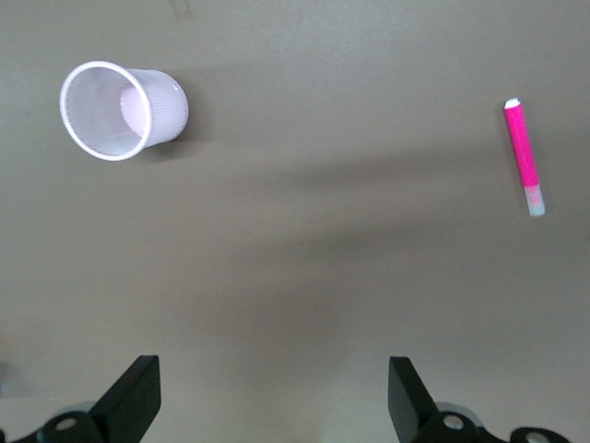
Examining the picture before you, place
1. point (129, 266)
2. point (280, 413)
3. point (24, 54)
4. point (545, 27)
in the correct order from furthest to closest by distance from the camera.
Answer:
point (280, 413), point (129, 266), point (24, 54), point (545, 27)

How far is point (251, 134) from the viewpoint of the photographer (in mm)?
443

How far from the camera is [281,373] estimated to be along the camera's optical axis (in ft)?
1.86

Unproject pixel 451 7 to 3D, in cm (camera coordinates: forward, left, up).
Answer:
(37.2, -15.2, 20.8)

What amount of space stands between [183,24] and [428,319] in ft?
1.50

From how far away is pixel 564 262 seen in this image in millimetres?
453

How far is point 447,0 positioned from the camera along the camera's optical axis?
0.37 meters

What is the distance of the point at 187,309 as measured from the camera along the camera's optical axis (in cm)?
54.5

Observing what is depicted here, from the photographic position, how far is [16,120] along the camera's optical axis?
0.47m

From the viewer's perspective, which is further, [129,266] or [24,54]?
[129,266]

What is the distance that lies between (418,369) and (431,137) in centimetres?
31.7

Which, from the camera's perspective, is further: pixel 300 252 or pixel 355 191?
pixel 300 252

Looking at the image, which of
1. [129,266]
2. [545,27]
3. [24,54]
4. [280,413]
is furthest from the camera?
[280,413]

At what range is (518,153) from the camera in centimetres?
41.1

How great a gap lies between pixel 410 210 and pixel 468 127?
0.11m

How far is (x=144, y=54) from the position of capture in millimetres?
425

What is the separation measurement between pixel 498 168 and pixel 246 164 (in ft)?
0.93

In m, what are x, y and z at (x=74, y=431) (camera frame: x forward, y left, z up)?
(0.102, 0.057, -0.055)

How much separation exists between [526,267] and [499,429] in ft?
0.86

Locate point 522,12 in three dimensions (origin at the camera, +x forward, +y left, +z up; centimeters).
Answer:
(36.7, -21.9, 20.1)

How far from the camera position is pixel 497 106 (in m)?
0.40

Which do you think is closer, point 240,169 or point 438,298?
point 240,169

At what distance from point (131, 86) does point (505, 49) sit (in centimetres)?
39.1
